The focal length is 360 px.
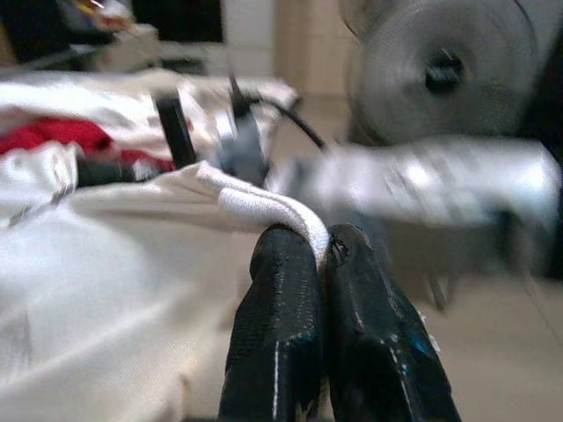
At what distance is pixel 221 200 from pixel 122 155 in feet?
1.158

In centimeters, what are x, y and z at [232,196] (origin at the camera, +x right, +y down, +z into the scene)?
(-1.4, -0.4, 9.6)

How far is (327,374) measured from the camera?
0.066m

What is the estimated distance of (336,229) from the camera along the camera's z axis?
0.087 m

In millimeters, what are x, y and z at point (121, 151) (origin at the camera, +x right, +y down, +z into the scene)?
(-190, -71, 414)

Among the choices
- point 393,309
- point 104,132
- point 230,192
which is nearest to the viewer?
point 393,309

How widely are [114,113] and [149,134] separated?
0.244 feet

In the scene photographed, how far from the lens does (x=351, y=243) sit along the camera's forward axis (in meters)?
0.079

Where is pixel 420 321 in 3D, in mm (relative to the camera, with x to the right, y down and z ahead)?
(25, 20, 65)

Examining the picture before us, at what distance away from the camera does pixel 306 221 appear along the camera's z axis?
0.086m

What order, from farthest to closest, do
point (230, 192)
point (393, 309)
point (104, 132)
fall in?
point (104, 132) > point (230, 192) > point (393, 309)

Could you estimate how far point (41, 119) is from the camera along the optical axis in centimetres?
45.3

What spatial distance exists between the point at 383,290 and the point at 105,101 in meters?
0.531

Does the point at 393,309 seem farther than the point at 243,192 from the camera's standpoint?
No

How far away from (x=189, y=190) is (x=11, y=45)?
1.210m

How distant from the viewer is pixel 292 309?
0.201 ft

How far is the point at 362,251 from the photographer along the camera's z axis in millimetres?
76

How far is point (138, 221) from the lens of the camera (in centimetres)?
13.0

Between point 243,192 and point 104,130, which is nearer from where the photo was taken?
point 243,192

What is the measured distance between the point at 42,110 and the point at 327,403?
0.522 metres

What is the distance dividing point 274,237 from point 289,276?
0.048 ft

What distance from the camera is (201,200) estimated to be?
115mm
